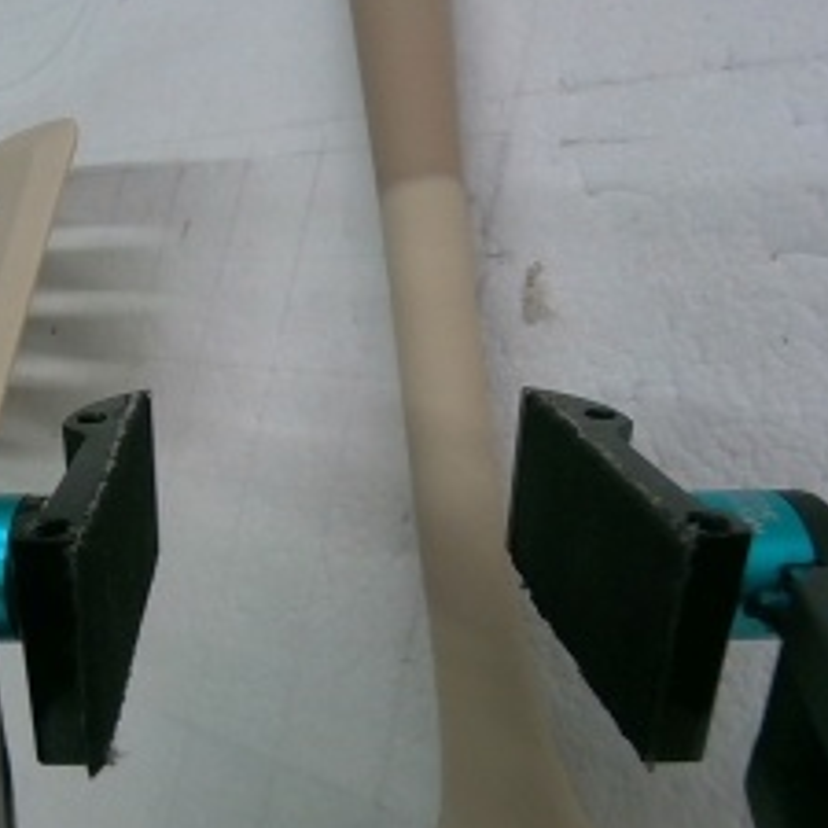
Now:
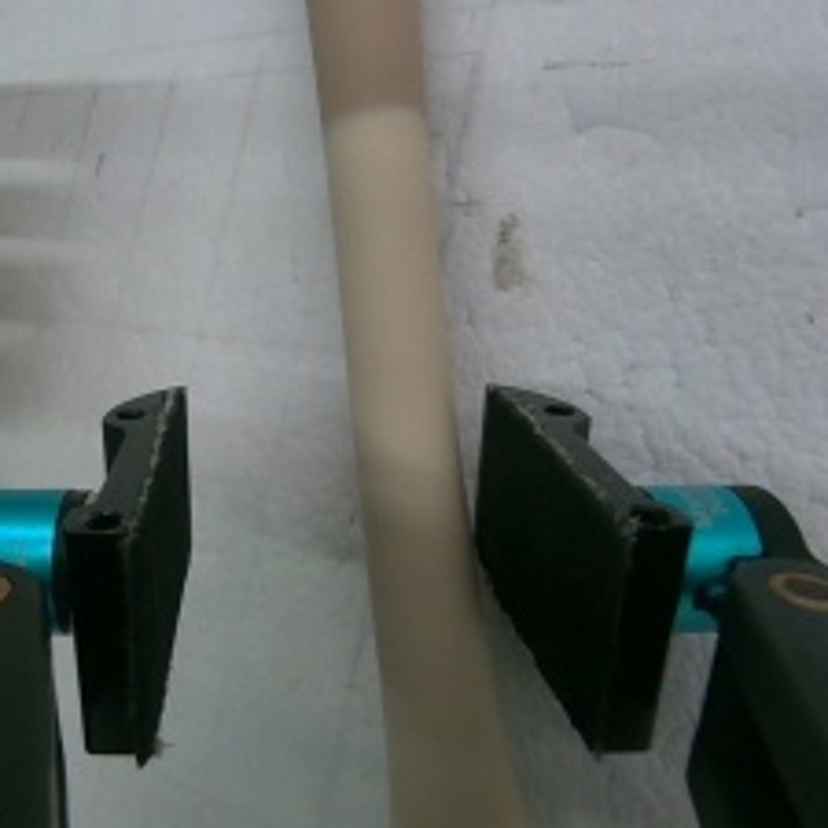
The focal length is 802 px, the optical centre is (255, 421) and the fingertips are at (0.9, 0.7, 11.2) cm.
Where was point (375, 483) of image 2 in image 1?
[422, 488]
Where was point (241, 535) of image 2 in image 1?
[308, 535]
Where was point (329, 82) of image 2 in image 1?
[382, 158]
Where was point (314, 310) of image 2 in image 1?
[372, 346]
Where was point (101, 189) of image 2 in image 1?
[186, 250]
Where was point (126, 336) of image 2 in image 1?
[208, 372]
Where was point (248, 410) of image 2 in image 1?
[314, 429]
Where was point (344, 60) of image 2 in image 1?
[394, 140]
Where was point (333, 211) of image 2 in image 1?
[387, 263]
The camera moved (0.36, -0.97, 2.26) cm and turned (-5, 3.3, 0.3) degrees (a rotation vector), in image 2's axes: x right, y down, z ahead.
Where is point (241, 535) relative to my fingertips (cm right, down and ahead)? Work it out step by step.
In image 1: (308, 535)
Lens distortion: small
With the camera's turn undone = (308, 535) rotated by (5, -3.3, -0.3) degrees = (262, 464)
Disparity in y = 464 − 535 = -71 px
Pixels from centre = 464 − 421 = 43 px
Depth = (focal length × move down − pixels from centre × move ahead) / disparity = (802 × (-0.97) − 43 × 2.26) / (-71) = (-777.94 − 97.18) / (-71) = -875.12 / (-71) = 12.3 cm
Right of the camera = (x − centre x) × depth / focal length = (241 − 255) × 12.3 / 802 = -0.2 cm
Down from the camera = (y − centre y) × depth / focal length = (535 − 421) × 12.3 / 802 = 1.7 cm
From the fingertips = (right, down, depth) − fingertips = (-0.2, 1.7, 12.3) − (0.9, 0.7, 11.2) = (-1.1, 1.0, 1.1) cm
Is that point where the fingertips would close? maybe
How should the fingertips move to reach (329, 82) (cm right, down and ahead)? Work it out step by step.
In image 1: (382, 158)
Lens distortion: small
With the camera's turn undone = (382, 158) rotated by (5, -3.3, -0.3) degrees = (337, 80)
Disparity in x = 337 − 329 = 8 px, too small to triangulate
Depth ≈ 11.9 cm
Right of the camera = (x − centre x) × depth / focal length = (329 − 255) × 11.9 / 802 = 1.1 cm
Down from the camera = (y − centre y) × depth / focal length = (82 − 421) × 11.9 / 802 = -5.0 cm
From the fingertips = (right, down, depth) − fingertips = (1.1, -5.0, 11.9) − (0.9, 0.7, 11.2) = (0.2, -5.7, 0.7) cm
Is that point where the fingertips would close? no
